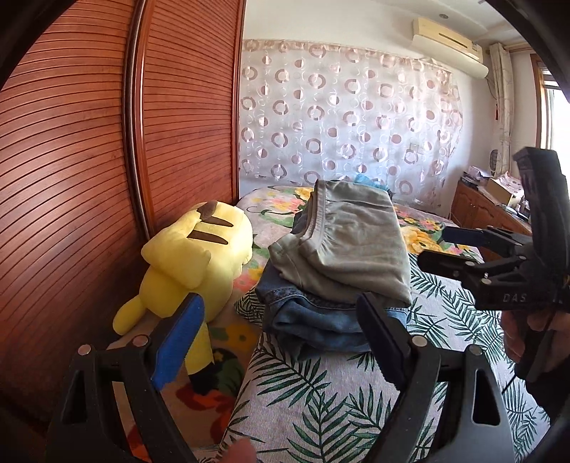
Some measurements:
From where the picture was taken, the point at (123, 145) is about 0.44 m away.
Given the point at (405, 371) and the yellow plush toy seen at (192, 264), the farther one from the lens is the yellow plush toy seen at (192, 264).
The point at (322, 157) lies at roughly 1.89 m from the camera.
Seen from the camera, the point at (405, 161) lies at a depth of 1.70 m.
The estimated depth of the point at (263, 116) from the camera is 1.81 m.
